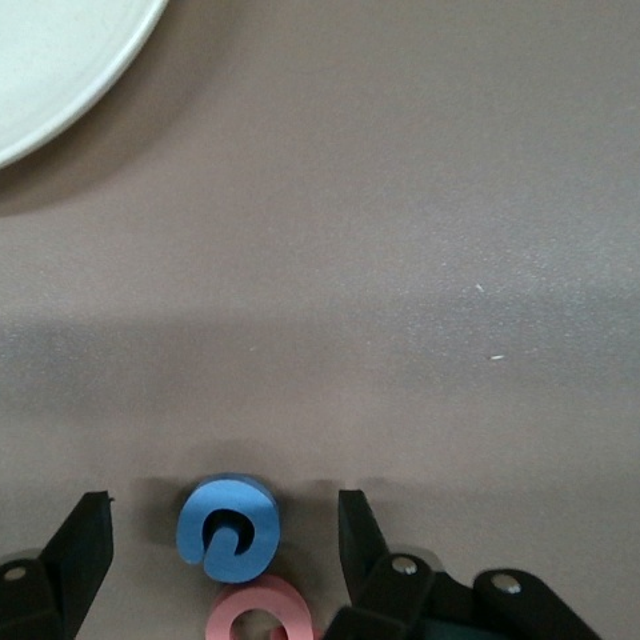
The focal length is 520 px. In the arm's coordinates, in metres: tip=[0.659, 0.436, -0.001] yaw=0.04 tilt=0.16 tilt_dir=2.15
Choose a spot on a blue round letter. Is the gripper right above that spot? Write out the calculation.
Blue round letter: pixel (227, 527)
Spot straight below the gripper: (223, 509)
Error right in the picture ≈ 0.002 m
Error up in the picture ≈ -0.004 m
Picture right, in the arm's axes = (cos(yaw), sin(yaw)) = (cos(0.04), sin(0.04)) = (0.999, 0.040)
Picture up, in the arm's axes = (-sin(yaw), cos(yaw)) = (-0.040, 0.999)
Move = error right × picture right + error up × picture up = 0.002 × (0.999, 0.040) + (-0.004) × (-0.040, 0.999) = (0.002, -0.004) m
Target = tip + move = (0.659, 0.436) + (0.002, -0.004) = (0.661, 0.432) m
Length of the move = √(0.002² + (-0.004)²) = 0.004 m
Lined up (within 0.02 m)? 0.004 < 0.02, so yes
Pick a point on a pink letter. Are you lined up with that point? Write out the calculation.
Pink letter: pixel (260, 614)
Spot straight below the gripper: (223, 509)
Error right in the picture ≈ 0.012 m
Error up in the picture ≈ -0.033 m
Picture right, in the arm's axes = (cos(yaw), sin(yaw)) = (cos(0.04), sin(0.04)) = (0.999, 0.040)
Picture up, in the arm's axes = (-sin(yaw), cos(yaw)) = (-0.040, 0.999)
Move = error right × picture right + error up × picture up = 0.012 × (0.999, 0.040) + (-0.033) × (-0.040, 0.999) = (0.013, -0.032) m
Target = tip + move = (0.659, 0.436) + (0.013, -0.032) = (0.672, 0.404) m
Length of the move = √(0.013² + (-0.032)²) = 0.035 m
Lined up (within 0.02 m)? 0.035 ≥ 0.02, so no
